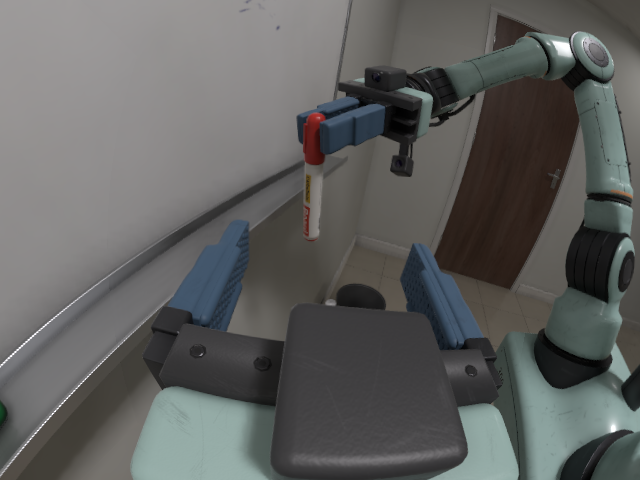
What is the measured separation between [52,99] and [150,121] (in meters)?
0.09

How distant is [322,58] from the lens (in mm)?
441

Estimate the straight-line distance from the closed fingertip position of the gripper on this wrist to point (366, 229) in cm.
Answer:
197.7

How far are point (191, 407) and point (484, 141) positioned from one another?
6.502 ft

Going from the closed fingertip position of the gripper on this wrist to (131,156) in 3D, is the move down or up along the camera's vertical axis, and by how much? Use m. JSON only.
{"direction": "up", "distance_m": 0.070}

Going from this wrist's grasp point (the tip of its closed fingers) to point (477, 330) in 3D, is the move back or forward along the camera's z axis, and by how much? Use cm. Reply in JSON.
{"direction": "back", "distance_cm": 6.4}

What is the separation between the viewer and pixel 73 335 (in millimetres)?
124

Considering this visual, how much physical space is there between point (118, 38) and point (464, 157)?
1907 millimetres

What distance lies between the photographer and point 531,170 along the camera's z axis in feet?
4.78

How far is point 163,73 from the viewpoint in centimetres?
15.9

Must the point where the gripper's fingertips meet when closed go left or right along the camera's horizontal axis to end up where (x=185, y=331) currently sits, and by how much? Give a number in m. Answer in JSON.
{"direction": "left", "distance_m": 0.044}

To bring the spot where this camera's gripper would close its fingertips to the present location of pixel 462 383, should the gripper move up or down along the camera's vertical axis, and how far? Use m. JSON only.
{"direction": "down", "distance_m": 0.034}

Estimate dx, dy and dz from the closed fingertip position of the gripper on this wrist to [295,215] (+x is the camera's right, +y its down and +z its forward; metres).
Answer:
(-0.062, -0.063, 0.459)

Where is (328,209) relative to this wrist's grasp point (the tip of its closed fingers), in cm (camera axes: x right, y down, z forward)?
(2.4, -11.3, 77.9)

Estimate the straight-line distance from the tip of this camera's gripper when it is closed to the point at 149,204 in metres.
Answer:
0.16

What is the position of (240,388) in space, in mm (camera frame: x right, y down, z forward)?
(-19, 35, 56)

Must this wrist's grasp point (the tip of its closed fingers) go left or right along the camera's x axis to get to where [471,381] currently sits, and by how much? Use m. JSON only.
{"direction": "right", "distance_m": 0.039}

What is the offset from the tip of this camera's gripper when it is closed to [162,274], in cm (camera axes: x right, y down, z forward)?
(-13.7, 2.2, 4.0)

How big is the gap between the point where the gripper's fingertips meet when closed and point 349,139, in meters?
0.12

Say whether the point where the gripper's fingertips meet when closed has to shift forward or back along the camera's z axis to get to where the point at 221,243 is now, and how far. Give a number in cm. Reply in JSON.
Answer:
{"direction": "back", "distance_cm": 3.4}
